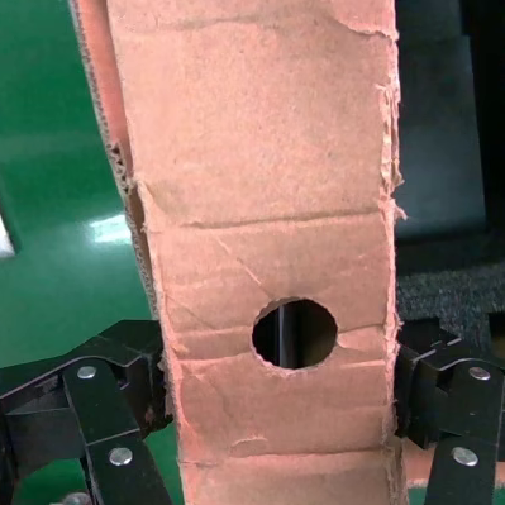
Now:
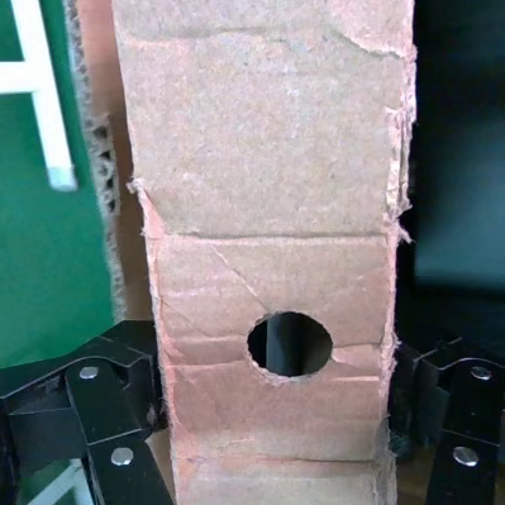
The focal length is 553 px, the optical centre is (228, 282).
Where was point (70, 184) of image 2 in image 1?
[8, 249]
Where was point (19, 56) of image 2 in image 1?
out of view
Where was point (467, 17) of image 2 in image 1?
hidden
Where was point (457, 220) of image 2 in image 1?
hidden
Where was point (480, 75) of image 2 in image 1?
hidden
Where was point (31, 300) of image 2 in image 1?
out of view
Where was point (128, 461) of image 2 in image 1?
on the gripper
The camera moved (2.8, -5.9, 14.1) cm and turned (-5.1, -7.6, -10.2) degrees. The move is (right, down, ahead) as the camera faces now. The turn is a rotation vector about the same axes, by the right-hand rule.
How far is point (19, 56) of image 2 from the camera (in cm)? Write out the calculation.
Match in image 1: out of view, so can't triangulate
Estimated depth ≈ 116.6 cm
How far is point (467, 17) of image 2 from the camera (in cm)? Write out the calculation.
Match in image 1: hidden, so can't triangulate
Estimated depth ≈ 31.0 cm
